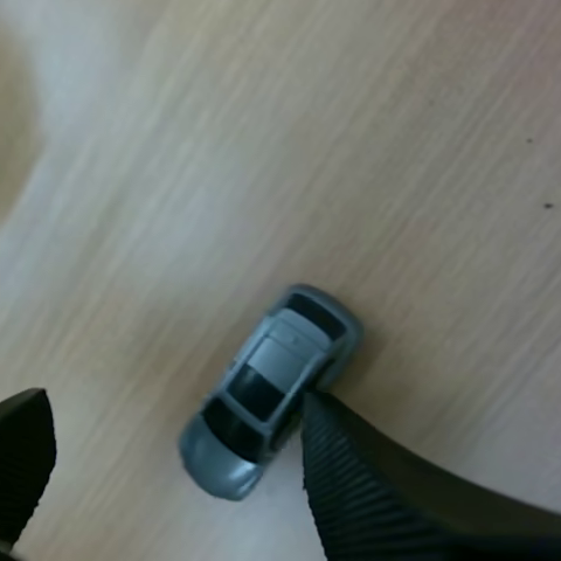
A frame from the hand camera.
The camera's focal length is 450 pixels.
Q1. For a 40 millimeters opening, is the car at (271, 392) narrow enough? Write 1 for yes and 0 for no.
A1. 1

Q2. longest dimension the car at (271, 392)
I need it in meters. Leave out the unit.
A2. 0.06

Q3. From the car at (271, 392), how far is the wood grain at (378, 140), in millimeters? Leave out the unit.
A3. 76

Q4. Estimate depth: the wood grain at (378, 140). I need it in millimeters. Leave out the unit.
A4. 128

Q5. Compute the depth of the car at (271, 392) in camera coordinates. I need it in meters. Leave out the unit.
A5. 0.11

